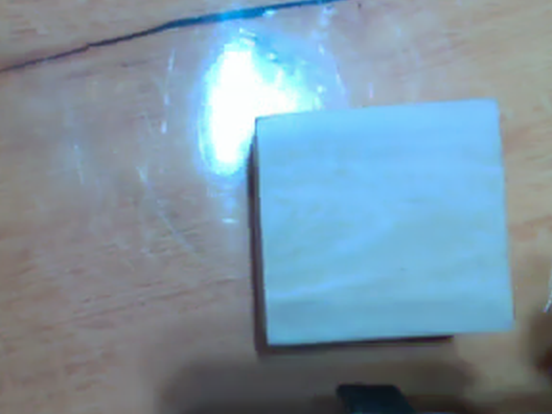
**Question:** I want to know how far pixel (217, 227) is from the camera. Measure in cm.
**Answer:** 27.1 cm

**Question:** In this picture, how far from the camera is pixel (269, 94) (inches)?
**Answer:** 10.8 in

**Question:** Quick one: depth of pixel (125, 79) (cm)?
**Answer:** 27.1 cm

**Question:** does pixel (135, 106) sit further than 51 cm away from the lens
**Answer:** No

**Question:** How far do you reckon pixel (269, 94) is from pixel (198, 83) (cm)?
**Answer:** 2.3 cm

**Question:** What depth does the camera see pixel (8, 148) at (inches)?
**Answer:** 10.5 in

